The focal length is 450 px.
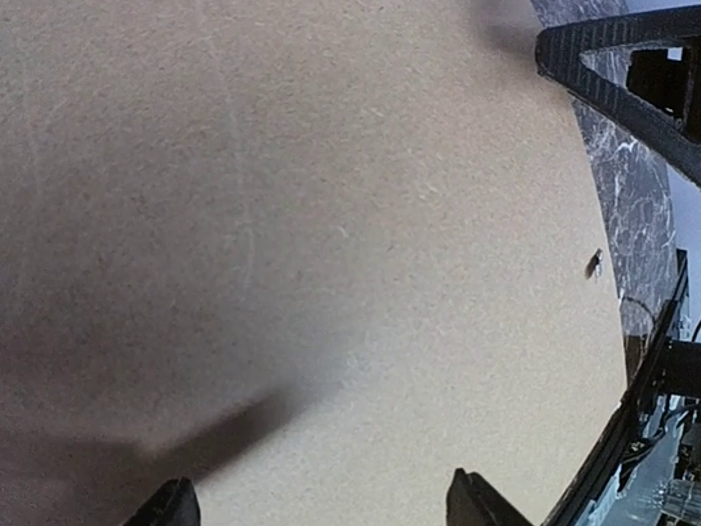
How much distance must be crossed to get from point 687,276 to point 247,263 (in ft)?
2.248

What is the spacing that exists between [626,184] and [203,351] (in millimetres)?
375

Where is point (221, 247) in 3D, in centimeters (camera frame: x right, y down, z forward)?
(-3.6, -0.4, 12.3)

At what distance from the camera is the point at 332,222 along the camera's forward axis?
0.142 meters

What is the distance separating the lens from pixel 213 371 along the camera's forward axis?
12.0cm

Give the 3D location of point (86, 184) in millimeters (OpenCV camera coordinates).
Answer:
(-66, -20, 99)

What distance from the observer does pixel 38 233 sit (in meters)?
0.091

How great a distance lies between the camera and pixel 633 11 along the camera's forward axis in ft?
1.372

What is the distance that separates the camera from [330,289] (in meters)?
0.139

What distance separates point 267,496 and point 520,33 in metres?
0.231

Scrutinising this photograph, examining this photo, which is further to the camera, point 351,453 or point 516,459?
point 516,459

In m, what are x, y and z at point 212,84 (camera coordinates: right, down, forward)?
(-0.039, -0.052, 0.120)

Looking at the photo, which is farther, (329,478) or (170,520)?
(329,478)

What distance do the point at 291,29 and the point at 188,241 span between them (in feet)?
0.253

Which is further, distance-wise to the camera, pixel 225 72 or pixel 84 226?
pixel 225 72

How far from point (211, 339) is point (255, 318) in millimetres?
15

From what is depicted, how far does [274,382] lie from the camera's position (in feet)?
0.416

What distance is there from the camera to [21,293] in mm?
88

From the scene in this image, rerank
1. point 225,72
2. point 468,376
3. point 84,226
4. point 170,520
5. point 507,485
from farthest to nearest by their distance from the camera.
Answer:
point 507,485 → point 468,376 → point 225,72 → point 84,226 → point 170,520

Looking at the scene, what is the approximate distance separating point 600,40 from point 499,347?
5.08 inches

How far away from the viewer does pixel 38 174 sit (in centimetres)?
9.1

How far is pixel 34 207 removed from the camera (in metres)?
0.090

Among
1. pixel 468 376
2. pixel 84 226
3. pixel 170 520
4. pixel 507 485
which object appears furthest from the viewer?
pixel 507 485
